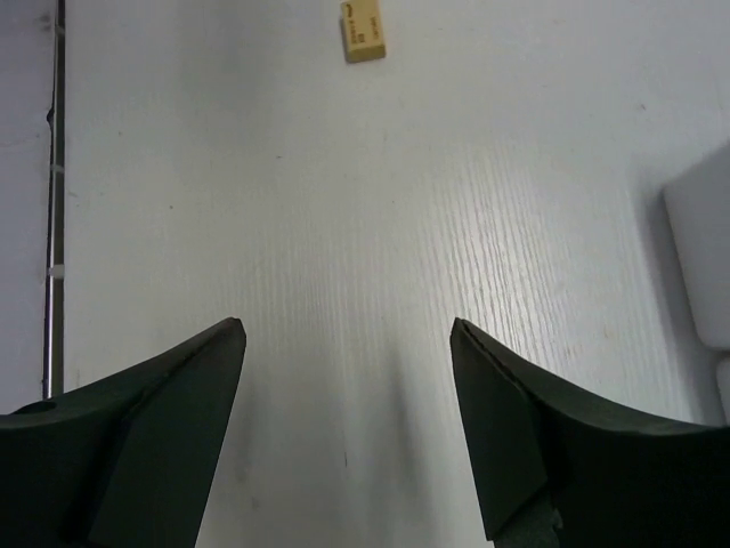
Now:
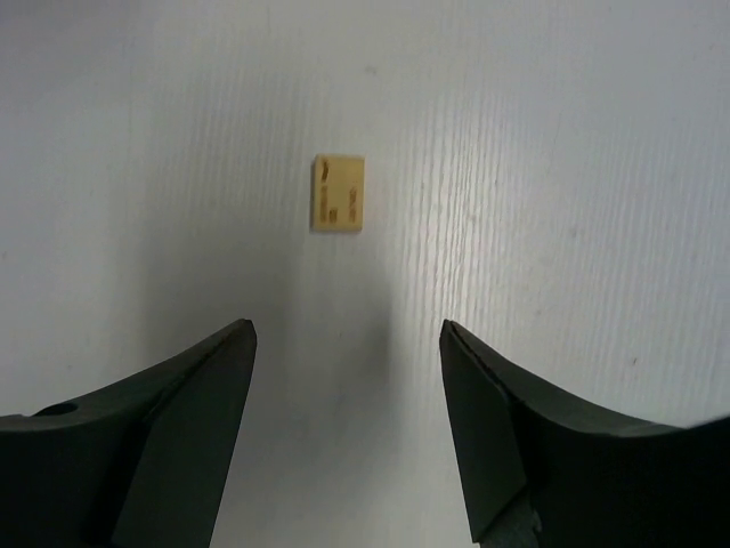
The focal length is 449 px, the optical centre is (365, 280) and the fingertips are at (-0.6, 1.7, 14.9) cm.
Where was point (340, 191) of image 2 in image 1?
[363, 20]
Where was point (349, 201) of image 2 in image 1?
[371, 26]
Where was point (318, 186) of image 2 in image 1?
[347, 21]
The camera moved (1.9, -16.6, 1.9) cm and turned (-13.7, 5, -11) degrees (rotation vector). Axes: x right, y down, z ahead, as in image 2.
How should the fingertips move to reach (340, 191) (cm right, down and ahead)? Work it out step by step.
Same point in image 1: (363, 20)
Lens distortion: small
With the camera's turn undone = (363, 20) rotated by (13.7, -5, 11) degrees = (391, -148)
Disparity in y = -148 − 191 = -339 px
Pixels from centre = -148 − 280 = -428 px
Depth = (focal length × move down − pixels from centre × move ahead) / disparity = (449 × (-16.6) − (-428) × 1.9) / (-339) = (-7453.4 − (-813.2)) / (-339) = -6640.2 / (-339) = 19.6 cm
Right of the camera = (x − centre x) × depth / focal length = (340 − 365) × 19.6 / 449 = -1.1 cm
Down from the camera = (y − centre y) × depth / focal length = (191 − 280) × 19.6 / 449 = -3.9 cm
From the fingertips = (right, down, depth) − fingertips = (-1.1, -3.9, 19.6) − (-0.6, 1.7, 14.9) = (-0.5, -5.6, 4.7) cm
Between the fingers? no
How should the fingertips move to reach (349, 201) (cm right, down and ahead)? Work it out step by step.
Same point in image 1: (371, 26)
Lens distortion: small
With the camera's turn undone = (371, 26) rotated by (13.7, -5, 11) degrees = (398, -137)
Disparity in y = -137 − 201 = -338 px
Pixels from centre = -137 − 280 = -417 px
Depth = (focal length × move down − pixels from centre × move ahead) / disparity = (449 × (-16.6) − (-417) × 1.9) / (-338) = (-7453.4 − (-792.3)) / (-338) = -6661.1 / (-338) = 19.7 cm
Right of the camera = (x − centre x) × depth / focal length = (349 − 365) × 19.7 / 449 = -0.7 cm
Down from the camera = (y − centre y) × depth / focal length = (201 − 280) × 19.7 / 449 = -3.5 cm
From the fingertips = (right, down, depth) − fingertips = (-0.7, -3.5, 19.7) − (-0.6, 1.7, 14.9) = (-0.1, -5.2, 4.8) cm
Between the fingers? no
